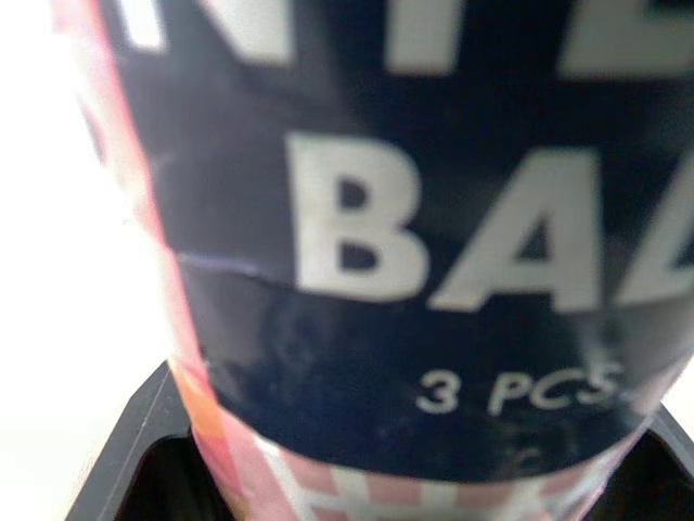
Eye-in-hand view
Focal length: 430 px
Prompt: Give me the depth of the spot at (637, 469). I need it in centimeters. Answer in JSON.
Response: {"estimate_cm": 6.3}

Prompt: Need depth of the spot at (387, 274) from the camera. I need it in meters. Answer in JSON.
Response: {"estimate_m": 0.043}

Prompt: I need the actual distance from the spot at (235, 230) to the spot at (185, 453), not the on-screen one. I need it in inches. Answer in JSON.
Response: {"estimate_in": 1.5}

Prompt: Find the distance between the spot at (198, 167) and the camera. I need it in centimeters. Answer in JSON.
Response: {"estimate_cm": 4.1}

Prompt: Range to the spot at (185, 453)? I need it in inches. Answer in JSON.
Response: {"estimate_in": 2.4}

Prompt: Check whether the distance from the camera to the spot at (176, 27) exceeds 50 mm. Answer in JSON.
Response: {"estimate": false}

